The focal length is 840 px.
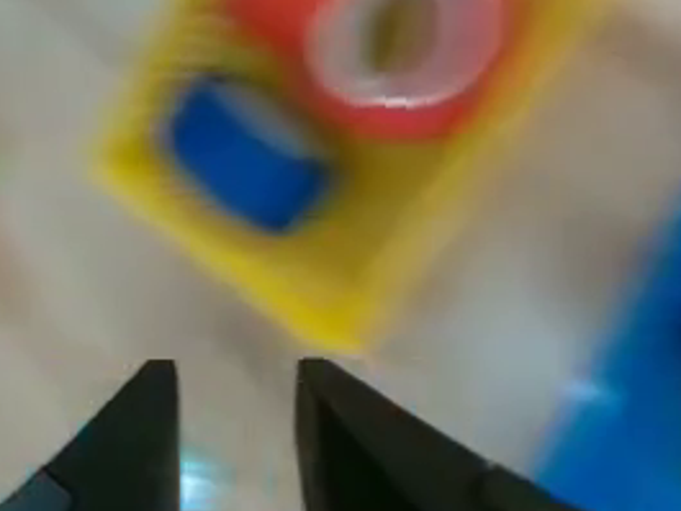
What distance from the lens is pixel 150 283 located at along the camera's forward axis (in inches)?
13.36

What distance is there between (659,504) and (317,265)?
127 millimetres

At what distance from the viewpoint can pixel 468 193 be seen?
29.3cm

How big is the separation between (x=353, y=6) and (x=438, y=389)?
13.2 centimetres

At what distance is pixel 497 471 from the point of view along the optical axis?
0.256ft

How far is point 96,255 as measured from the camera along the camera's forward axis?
34.9cm

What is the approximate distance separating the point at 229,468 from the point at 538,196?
0.505 ft

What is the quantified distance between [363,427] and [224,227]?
0.200 meters

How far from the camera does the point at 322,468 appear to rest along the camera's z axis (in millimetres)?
93

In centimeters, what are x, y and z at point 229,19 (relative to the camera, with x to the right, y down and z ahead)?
(-3.2, -6.8, 24.1)

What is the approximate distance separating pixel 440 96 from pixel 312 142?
51mm

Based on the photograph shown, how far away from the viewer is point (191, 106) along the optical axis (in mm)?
267

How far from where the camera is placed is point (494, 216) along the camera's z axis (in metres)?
0.290

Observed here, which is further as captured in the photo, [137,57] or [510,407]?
[137,57]

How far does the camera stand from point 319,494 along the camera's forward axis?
0.309 feet

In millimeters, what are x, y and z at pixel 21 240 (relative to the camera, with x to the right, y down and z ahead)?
(-145, -7, 363)

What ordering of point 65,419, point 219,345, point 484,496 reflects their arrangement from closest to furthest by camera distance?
point 484,496
point 219,345
point 65,419

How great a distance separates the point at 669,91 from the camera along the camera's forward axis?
271 millimetres

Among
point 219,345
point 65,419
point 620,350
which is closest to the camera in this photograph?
point 620,350

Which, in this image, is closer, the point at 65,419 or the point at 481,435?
the point at 481,435

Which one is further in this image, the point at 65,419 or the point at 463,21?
the point at 65,419

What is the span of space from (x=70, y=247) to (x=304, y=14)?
0.172m

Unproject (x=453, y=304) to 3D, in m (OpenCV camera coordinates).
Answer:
(0.037, 0.017, 0.296)
